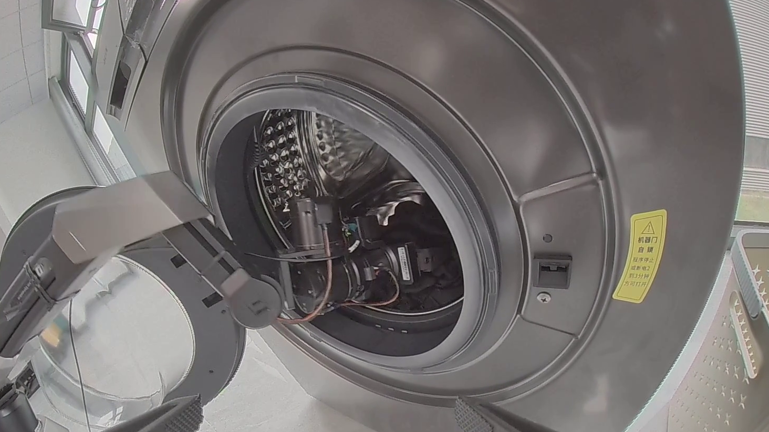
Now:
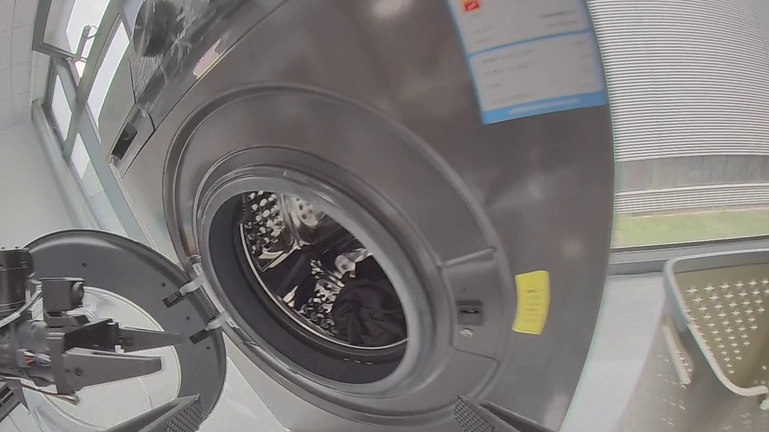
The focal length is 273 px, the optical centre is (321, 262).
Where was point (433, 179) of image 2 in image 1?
[513, 61]
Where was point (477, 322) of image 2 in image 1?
[560, 283]
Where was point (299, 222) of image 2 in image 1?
[325, 174]
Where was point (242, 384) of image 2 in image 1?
[265, 347]
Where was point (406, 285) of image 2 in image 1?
[467, 229]
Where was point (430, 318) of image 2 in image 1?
[496, 276]
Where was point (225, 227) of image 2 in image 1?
[235, 170]
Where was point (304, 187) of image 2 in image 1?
[328, 95]
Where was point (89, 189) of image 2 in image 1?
[115, 162]
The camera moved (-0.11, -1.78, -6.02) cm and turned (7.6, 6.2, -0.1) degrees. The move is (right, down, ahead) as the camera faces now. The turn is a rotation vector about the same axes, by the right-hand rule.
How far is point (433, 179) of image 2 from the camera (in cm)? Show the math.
Match in image 1: (513, 61)
Lens distortion: too large to triangulate
Depth ≈ 15.7 cm
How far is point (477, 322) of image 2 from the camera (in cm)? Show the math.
Match in image 1: (560, 283)
Lens distortion: too large to triangulate
Depth ≈ 19.5 cm
